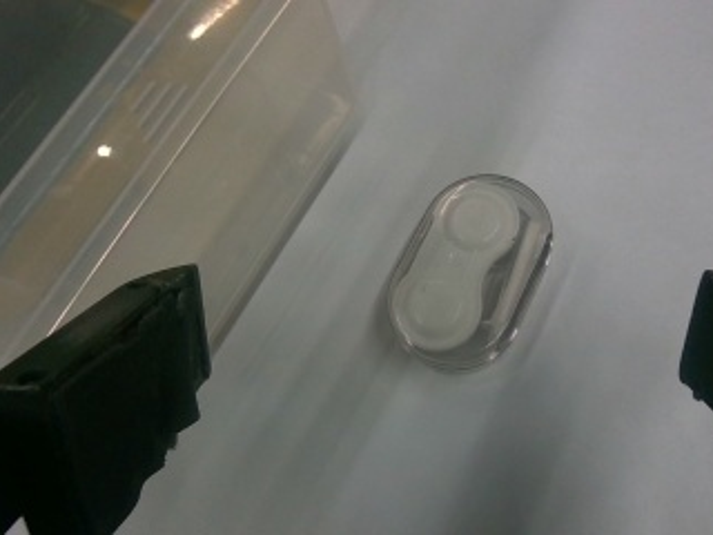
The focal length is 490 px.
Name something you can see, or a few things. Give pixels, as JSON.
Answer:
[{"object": "small clear case", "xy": [473, 268]}]

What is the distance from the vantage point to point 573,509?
13.5 cm

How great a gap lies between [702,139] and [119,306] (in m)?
0.18

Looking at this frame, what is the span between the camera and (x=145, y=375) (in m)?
0.07

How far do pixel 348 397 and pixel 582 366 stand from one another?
0.08 metres

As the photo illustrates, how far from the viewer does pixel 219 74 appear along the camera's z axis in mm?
104

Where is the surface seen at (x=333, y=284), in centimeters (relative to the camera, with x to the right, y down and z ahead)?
(-0.8, 0.6, 17.7)

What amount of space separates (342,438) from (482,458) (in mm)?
46

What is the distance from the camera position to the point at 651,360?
0.463 ft

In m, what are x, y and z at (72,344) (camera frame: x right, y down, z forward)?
(-0.037, 0.010, 0.067)

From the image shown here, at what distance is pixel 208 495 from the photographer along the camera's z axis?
165 millimetres

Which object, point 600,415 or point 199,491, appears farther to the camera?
point 199,491

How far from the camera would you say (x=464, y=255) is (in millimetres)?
148

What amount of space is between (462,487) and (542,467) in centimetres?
2.5

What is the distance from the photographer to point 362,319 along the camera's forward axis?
17.0 centimetres

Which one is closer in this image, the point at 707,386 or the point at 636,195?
the point at 707,386

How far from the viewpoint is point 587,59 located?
178 mm
